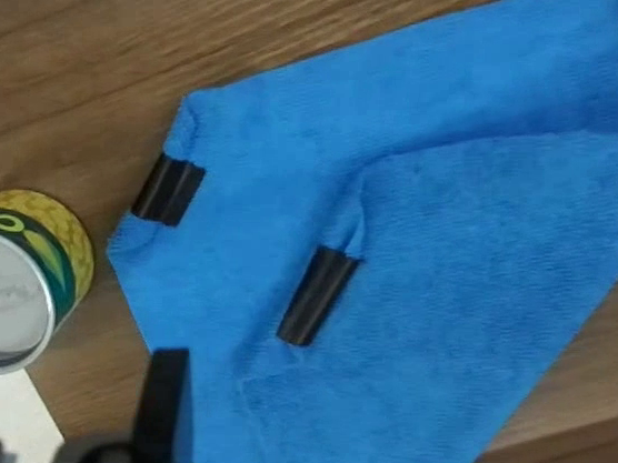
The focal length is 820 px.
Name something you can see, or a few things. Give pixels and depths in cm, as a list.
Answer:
- towel (478,229): 34.3 cm

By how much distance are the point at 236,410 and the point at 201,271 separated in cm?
7.1

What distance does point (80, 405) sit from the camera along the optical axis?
15.81 inches

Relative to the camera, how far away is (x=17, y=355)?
0.333 meters

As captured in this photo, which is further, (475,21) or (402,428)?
(402,428)

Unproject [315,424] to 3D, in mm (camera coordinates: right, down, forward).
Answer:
(3, 91, 378)

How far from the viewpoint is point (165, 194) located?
346mm

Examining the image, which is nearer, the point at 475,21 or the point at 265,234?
the point at 475,21

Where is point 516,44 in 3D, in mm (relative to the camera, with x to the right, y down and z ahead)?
(79, -71, 323)

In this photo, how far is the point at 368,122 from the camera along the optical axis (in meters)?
0.336

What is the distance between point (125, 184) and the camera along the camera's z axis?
1.176 ft

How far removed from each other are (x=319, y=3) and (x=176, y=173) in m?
0.090

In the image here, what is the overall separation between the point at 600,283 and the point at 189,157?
0.590 feet

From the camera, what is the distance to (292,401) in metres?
0.375

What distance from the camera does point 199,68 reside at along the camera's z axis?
0.339 m

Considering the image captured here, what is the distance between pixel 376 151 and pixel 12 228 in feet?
0.488

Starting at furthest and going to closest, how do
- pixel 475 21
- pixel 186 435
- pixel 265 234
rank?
pixel 265 234, pixel 475 21, pixel 186 435

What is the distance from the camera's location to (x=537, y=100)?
328 millimetres
